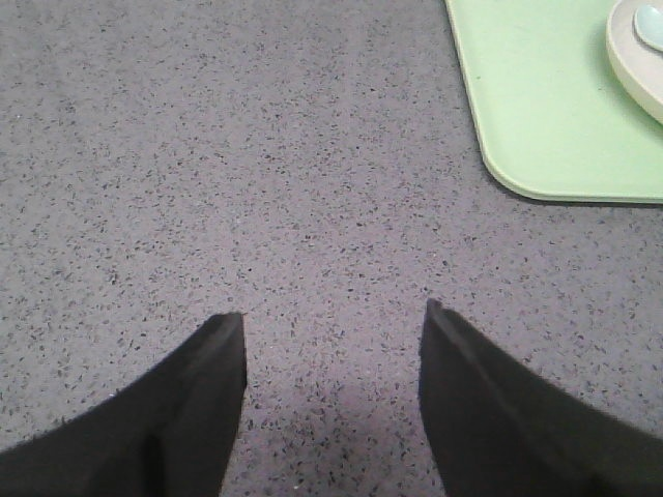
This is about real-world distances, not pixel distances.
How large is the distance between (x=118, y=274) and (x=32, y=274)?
0.140 feet

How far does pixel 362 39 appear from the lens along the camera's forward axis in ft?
1.291

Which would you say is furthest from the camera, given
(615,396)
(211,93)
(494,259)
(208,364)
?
(211,93)

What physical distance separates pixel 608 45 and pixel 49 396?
418 mm

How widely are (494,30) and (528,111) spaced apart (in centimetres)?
9.2

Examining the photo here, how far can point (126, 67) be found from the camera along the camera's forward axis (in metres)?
0.356

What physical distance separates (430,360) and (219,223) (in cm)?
19.9

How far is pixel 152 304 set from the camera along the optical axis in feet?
0.844

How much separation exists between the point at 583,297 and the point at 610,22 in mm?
234

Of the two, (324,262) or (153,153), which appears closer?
(324,262)

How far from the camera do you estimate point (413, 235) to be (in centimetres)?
29.3

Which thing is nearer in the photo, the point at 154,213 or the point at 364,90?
the point at 154,213

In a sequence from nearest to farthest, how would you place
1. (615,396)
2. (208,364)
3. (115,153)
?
(208,364) < (615,396) < (115,153)

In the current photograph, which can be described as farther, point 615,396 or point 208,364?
point 615,396

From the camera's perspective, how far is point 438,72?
0.377 metres

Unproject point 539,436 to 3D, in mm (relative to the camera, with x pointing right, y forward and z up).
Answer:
(28, 68, -28)

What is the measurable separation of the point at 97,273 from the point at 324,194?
131 millimetres

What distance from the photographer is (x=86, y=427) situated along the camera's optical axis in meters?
0.071

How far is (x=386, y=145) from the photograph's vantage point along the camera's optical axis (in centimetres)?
33.2

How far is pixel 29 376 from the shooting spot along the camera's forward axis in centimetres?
23.4

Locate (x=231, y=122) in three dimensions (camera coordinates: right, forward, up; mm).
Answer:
(-66, 333, 67)

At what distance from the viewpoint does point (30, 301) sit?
0.254 metres

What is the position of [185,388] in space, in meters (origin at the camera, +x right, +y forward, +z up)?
(-0.024, 0.082, -0.026)
